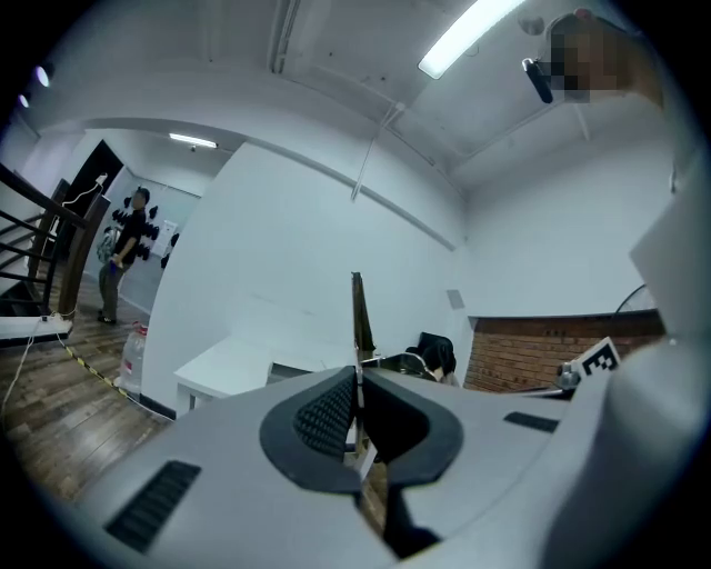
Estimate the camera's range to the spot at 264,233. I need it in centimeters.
102.8 cm
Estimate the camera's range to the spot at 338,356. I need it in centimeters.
113.1 cm
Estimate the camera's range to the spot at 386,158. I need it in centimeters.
148.0 cm
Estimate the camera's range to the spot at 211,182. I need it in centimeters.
89.5 cm
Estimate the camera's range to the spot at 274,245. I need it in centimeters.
104.8 cm
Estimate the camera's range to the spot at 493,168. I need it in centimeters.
152.3 cm
